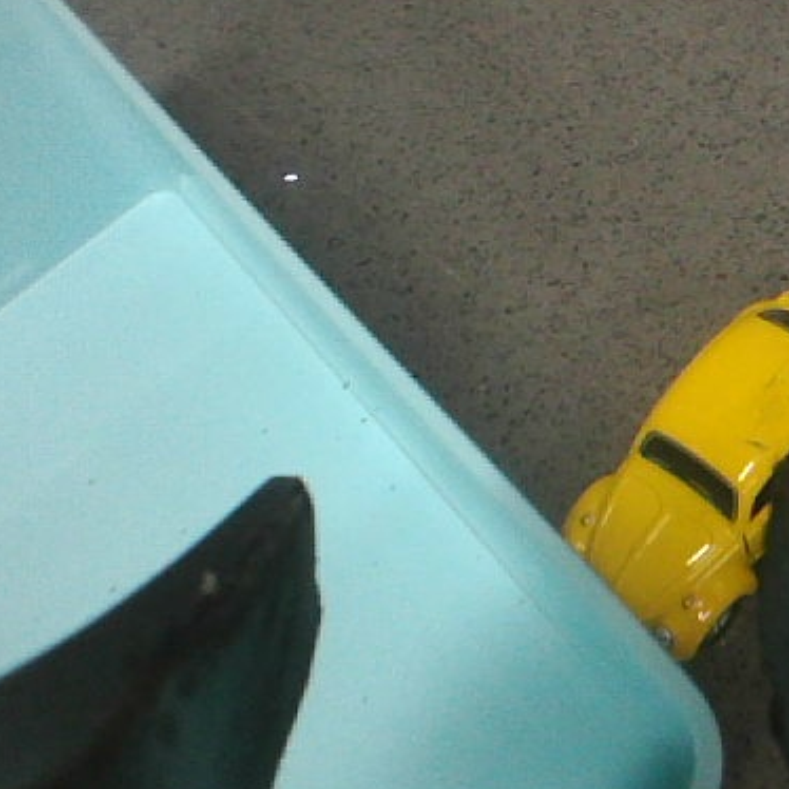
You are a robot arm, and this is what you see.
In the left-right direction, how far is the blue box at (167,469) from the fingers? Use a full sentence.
Centering the tool tip on the blue box at (167,469) calls for a sideways translation of 111mm left.

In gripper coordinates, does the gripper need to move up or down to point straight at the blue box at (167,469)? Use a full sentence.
In the gripper frame, the vertical direction toward the blue box at (167,469) is down.

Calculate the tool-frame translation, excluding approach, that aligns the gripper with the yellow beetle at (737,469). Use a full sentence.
The in-plane displacement from the gripper axis to the yellow beetle at (737,469) amounts to 51mm right and 51mm down.

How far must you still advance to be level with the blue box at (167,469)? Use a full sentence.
The blue box at (167,469) lies ahead of the gripper tips, along the gripper axis, by 194mm.

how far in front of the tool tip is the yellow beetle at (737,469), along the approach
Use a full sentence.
Projected onto the approach axis, the distance from the fingertips to the yellow beetle at (737,469) comes to 117mm.

